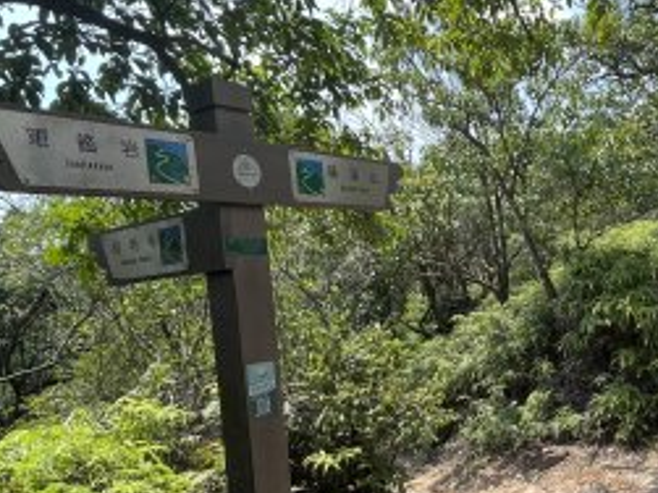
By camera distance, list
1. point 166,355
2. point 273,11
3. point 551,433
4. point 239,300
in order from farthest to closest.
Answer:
point 166,355
point 551,433
point 273,11
point 239,300

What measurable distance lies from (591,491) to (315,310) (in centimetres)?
528

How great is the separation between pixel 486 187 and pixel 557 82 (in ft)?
5.21

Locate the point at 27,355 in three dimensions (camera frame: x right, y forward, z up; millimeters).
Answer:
(-4822, 12549, -1922)

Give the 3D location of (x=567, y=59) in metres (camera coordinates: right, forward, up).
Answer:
(3.02, 8.08, 2.35)

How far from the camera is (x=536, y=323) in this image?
6903mm

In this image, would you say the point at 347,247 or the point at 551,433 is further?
the point at 347,247

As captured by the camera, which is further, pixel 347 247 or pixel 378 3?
pixel 347 247

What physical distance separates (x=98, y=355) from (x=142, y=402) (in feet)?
16.5

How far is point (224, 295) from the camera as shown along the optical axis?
2.65 m

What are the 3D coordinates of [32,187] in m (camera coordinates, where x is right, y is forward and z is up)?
(-0.82, 2.24, 0.16)

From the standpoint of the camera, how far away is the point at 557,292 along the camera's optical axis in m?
7.01

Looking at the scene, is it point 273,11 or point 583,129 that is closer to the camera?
point 273,11

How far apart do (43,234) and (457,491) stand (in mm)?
5406

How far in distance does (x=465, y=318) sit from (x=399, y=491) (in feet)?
12.6

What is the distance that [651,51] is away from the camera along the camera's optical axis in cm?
833

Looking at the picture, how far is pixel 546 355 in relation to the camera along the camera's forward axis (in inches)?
266

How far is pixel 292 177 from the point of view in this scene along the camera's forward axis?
281cm

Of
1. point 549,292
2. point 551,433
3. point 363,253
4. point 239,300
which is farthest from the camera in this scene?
point 363,253

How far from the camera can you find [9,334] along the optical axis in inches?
477

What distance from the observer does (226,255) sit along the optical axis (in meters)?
2.62

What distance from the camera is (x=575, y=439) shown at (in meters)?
5.60

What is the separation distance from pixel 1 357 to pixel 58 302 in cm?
157
